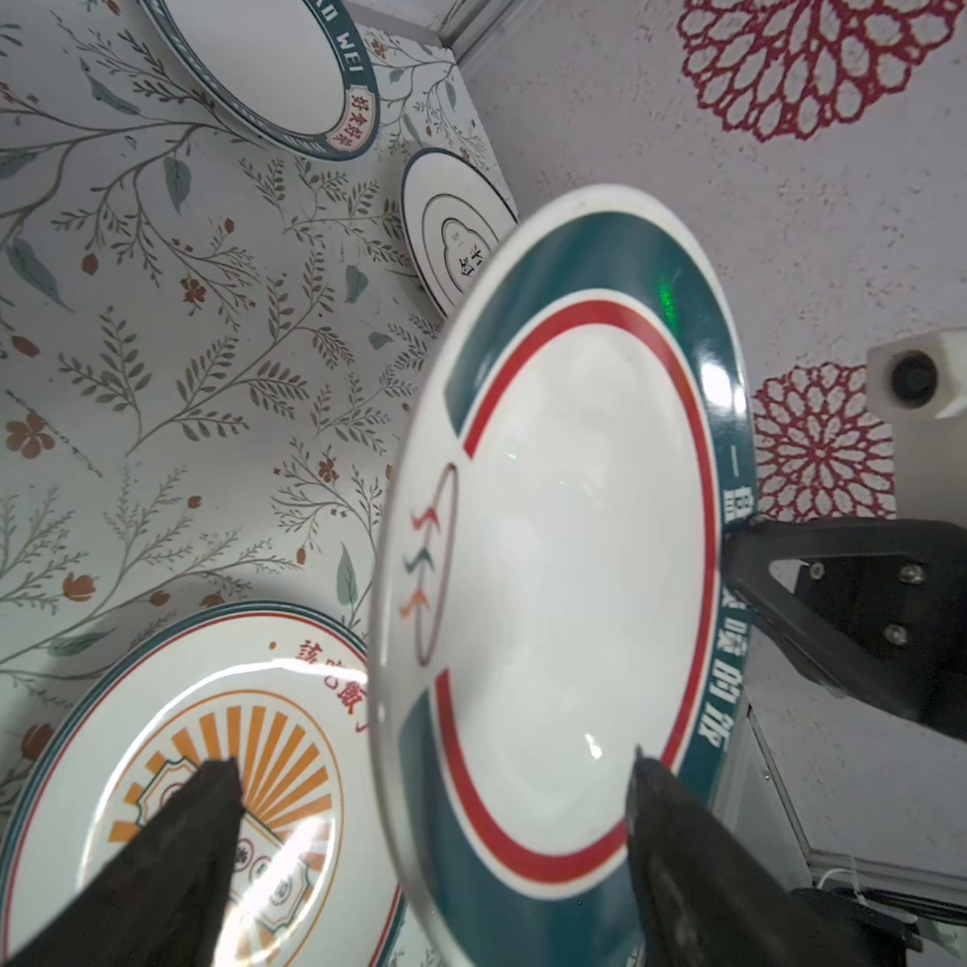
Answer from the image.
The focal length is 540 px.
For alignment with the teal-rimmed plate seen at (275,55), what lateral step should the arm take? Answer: left by 10.0cm
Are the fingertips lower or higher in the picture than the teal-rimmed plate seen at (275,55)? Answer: lower
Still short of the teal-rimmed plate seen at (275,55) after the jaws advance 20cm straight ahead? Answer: yes
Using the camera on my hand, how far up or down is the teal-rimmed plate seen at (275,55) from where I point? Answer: up by 16.6cm
